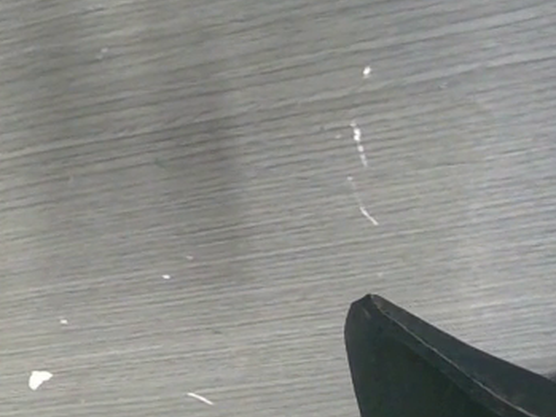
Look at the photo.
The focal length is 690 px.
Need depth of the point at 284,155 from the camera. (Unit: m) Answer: 0.252
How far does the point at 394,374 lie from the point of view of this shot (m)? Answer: 0.124
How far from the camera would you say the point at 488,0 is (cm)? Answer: 24.7
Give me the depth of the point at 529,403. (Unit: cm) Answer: 9.1
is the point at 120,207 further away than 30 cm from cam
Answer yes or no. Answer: no
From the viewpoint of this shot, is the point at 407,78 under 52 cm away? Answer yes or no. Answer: yes
